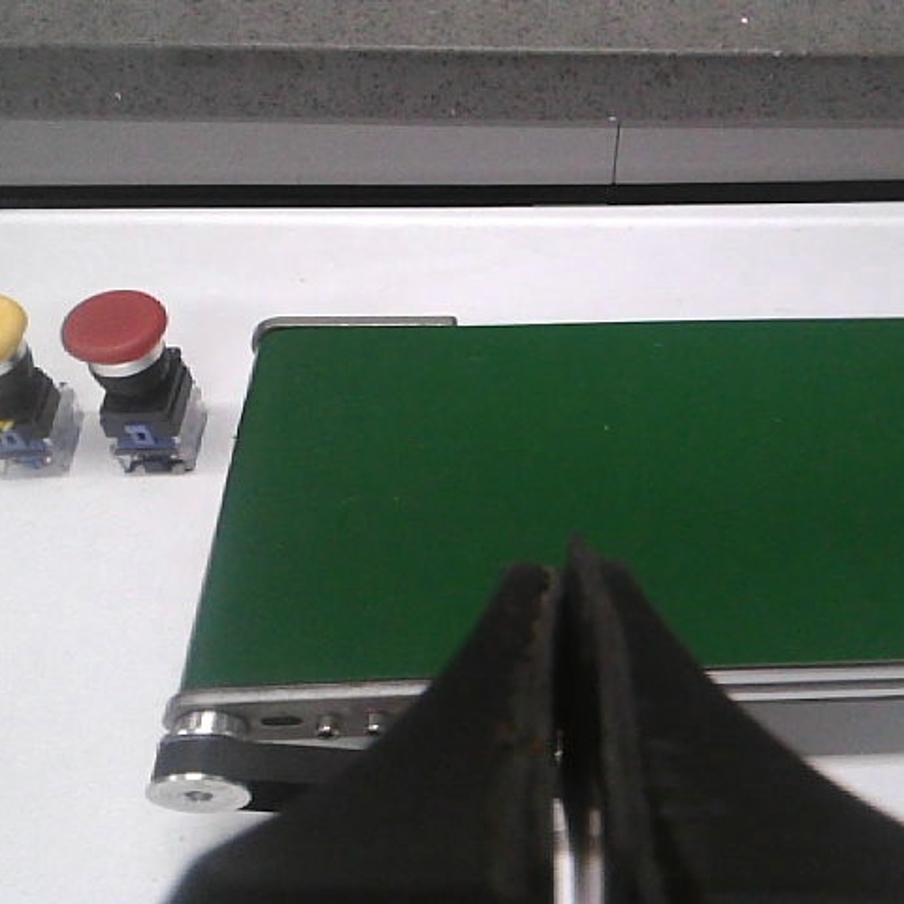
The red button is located 30 cm from the end effector's fingertips.
